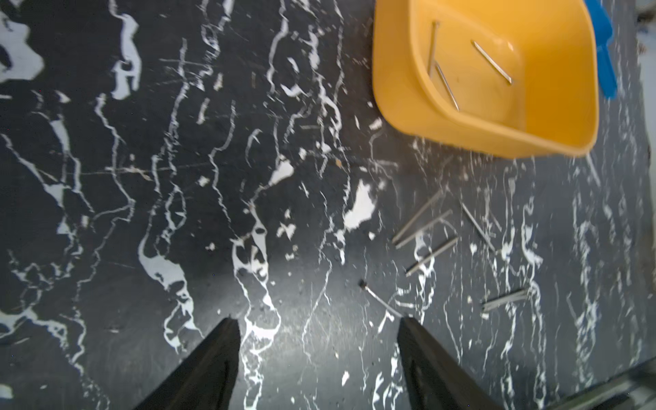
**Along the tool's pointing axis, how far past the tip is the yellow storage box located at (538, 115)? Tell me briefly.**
Roughly 21.9 centimetres ahead of the tips.

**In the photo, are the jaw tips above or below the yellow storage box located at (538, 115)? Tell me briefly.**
In the photo, the jaw tips are below the yellow storage box located at (538, 115).

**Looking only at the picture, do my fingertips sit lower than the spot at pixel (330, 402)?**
No.

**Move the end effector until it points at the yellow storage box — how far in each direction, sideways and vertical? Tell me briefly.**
That's 25.5 centimetres right and 5.0 centimetres up.

